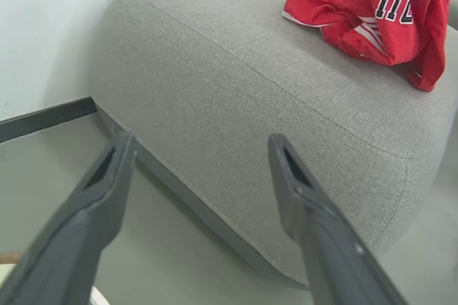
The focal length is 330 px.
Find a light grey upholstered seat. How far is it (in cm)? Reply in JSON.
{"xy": [237, 76], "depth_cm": 41.9}
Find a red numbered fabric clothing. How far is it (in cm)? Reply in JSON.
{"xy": [374, 8], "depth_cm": 39.7}
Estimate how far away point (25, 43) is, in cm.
52.9
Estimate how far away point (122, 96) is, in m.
0.534
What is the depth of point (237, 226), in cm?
47.0
